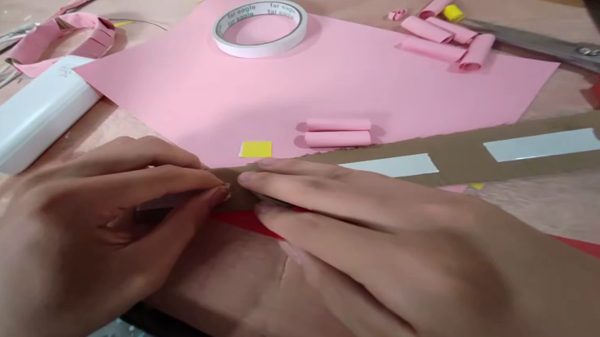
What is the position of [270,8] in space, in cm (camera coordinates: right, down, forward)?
(-2.6, -21.1, 21.7)

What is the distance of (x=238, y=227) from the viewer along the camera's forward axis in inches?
6.32

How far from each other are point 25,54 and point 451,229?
1.418ft

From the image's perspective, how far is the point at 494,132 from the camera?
0.173 m

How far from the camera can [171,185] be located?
0.119 m

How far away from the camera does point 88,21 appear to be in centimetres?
22.3

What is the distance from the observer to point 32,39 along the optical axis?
21.1 cm

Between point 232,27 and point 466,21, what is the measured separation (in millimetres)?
201

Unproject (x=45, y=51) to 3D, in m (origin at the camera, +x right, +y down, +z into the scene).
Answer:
(-0.319, -0.189, 0.230)

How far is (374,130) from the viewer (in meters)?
0.179

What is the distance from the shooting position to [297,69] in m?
0.199

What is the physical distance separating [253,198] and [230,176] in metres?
0.024

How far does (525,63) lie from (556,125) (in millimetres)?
65

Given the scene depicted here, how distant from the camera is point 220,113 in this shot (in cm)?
18.6

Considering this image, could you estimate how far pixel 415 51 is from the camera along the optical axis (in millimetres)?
200

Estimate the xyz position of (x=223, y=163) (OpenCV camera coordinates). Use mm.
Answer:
(-53, -4, 172)

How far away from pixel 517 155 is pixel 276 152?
0.131 m
